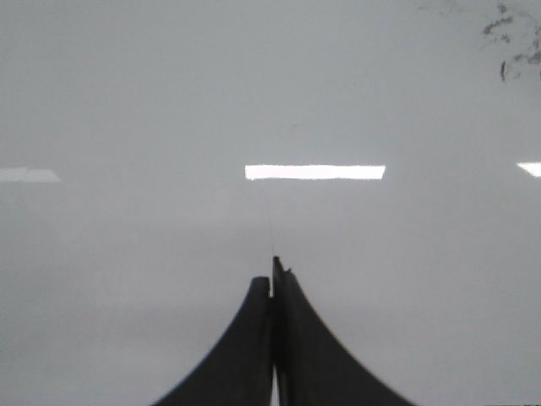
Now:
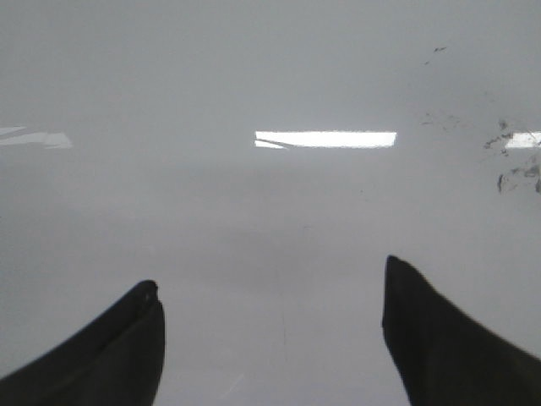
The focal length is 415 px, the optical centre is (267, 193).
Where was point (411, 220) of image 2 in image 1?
[409, 114]
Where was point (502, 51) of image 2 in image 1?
out of view
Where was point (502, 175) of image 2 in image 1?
[504, 64]
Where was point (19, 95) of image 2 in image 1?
out of view
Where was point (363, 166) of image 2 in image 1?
[356, 58]
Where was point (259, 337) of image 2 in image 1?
[244, 251]
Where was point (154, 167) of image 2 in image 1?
[128, 65]
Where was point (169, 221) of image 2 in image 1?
[144, 123]
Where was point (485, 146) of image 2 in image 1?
[484, 34]
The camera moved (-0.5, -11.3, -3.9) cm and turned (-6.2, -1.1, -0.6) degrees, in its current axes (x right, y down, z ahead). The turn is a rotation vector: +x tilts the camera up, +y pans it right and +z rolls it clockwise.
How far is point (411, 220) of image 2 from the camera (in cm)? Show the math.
Match in image 1: (409, 114)
Lens distortion: small
Without the rotation = (409, 114) rotated by (6.2, 1.1, 0.6) degrees = (423, 67)
Parallax in y = 67 - 220 = -153 px
Pixels from centre = 67 - 193 = -126 px
Depth = (focal length * move down - pixels from centre * move ahead) / parallax = (415 * (-11.3) - (-126) * (-3.9)) / (-153) = (-4689.5 - 491.4) / (-153) = -5180.9 / (-153) = 33.9 cm
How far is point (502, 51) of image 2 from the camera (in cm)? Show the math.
Match in image 1: out of view, so can't triangulate
Depth ~ 33.1 cm
